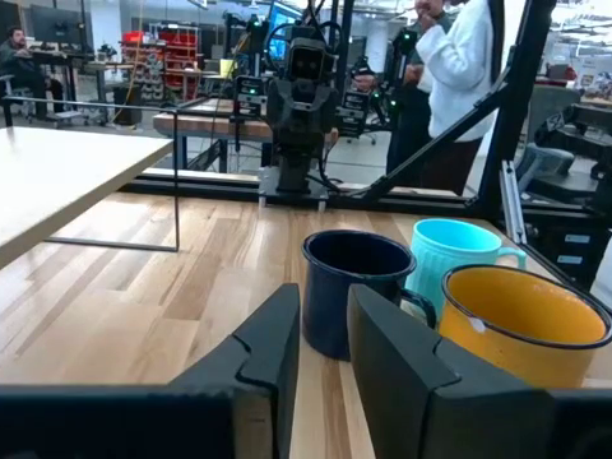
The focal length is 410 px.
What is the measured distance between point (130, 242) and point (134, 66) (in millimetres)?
3900

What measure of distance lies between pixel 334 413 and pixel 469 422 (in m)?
0.295

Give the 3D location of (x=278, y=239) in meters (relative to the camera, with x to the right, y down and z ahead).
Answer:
(-0.042, 0.015, 0.626)

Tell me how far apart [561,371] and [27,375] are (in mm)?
391

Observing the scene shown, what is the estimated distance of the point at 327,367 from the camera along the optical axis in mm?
368

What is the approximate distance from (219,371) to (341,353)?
331 millimetres

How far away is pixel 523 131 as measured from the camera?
815mm

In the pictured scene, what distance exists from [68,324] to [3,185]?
155 mm

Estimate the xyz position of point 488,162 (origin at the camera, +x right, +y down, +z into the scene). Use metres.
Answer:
(0.336, -0.123, 0.770)

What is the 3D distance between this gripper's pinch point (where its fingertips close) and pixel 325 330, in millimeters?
276

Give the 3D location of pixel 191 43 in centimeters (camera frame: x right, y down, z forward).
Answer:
(-106.1, -172.1, 379.3)

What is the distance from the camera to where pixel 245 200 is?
77.7 cm

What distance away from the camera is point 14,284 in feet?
1.432

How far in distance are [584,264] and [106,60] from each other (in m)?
4.265

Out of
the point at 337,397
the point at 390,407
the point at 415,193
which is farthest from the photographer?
the point at 415,193

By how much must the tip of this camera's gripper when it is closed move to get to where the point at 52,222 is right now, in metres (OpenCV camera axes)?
(-0.162, -0.024, 0.137)

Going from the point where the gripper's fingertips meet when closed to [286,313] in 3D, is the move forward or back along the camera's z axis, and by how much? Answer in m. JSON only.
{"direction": "back", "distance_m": 0.025}

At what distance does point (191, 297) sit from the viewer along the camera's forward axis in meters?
0.451

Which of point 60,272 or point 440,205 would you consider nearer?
point 60,272

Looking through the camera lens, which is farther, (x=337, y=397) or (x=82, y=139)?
(x=82, y=139)

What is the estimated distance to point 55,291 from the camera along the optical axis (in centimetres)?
43.4

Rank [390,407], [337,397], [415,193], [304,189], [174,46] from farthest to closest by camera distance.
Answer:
[174,46] → [415,193] → [304,189] → [337,397] → [390,407]

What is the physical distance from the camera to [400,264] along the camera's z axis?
391 mm

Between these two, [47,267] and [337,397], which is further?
[47,267]

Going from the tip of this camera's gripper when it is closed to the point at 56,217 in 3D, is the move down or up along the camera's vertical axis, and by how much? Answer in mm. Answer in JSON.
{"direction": "up", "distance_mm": 28}

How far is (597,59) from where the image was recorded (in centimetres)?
296.3

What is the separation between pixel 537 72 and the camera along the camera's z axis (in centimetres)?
70.3
